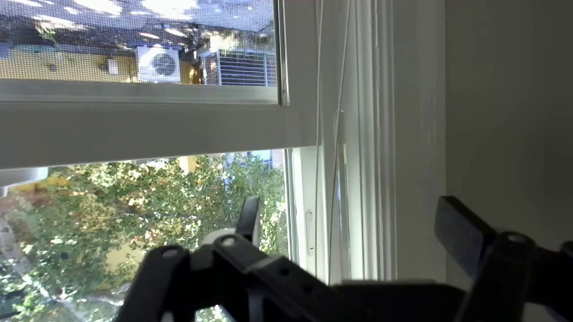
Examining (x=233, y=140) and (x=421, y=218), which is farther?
(x=421, y=218)

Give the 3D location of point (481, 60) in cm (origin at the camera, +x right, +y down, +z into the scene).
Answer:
(23.9, -12.9, 40.9)

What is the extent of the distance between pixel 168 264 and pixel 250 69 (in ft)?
0.802

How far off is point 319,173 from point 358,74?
4.24 inches

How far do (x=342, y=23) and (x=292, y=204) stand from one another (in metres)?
0.198

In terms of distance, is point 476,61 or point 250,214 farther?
point 476,61

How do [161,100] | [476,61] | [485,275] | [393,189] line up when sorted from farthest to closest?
[476,61]
[393,189]
[161,100]
[485,275]

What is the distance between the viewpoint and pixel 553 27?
516 mm

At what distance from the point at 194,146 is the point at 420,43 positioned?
0.801ft

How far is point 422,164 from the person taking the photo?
343mm

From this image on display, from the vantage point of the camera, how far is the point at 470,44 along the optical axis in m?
0.389

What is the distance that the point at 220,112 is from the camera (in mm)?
270

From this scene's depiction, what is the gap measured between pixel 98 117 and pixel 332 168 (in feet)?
0.697

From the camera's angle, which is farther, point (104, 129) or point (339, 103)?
point (339, 103)

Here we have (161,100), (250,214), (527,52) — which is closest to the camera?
(250,214)

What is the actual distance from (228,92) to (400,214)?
0.206 meters

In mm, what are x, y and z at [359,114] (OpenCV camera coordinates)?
(69, -48, 322)

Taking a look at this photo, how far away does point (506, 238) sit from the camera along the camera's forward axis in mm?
116

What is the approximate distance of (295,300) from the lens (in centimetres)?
8.1

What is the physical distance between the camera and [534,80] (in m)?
0.501

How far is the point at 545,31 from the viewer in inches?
20.01

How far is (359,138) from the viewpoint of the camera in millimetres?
325

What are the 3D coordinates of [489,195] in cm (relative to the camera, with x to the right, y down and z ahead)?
(27.5, 4.3, 44.9)
